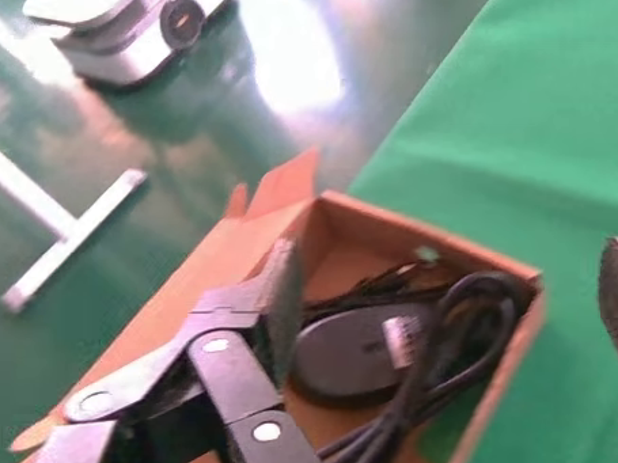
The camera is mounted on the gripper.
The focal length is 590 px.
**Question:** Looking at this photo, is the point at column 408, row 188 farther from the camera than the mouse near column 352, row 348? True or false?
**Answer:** true

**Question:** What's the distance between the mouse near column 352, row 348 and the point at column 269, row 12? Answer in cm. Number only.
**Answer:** 190.8

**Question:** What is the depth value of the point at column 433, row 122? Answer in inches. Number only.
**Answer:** 19.6

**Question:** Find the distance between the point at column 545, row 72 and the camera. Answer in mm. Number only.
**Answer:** 487

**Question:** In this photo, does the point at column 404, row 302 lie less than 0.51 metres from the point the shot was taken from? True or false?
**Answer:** true

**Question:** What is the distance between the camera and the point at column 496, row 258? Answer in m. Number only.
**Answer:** 0.354

